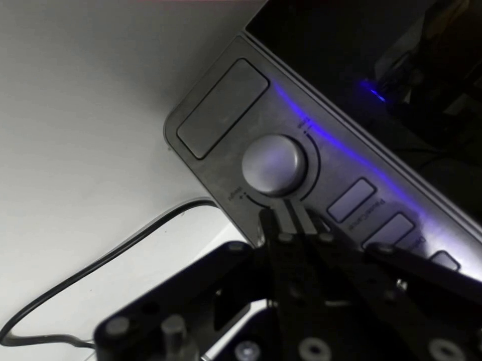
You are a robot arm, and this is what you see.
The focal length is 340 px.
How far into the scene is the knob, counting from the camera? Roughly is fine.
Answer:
17 cm
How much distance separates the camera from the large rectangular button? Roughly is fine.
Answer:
20 cm
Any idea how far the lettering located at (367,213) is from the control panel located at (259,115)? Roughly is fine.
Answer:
7 cm
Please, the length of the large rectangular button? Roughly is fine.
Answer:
6 cm
